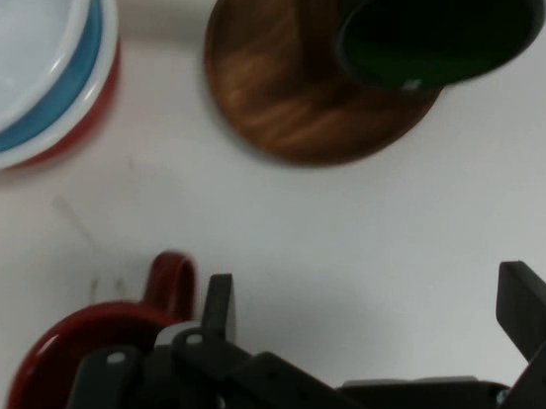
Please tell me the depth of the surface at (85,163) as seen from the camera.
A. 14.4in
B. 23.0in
A

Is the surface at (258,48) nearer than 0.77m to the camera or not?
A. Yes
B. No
A

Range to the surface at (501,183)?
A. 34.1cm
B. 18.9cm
A

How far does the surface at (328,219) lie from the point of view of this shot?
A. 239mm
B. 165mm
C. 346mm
C

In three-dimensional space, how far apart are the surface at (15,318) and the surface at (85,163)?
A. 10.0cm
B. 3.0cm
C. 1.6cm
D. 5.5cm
A

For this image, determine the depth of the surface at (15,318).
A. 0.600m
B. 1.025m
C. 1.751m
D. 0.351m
D

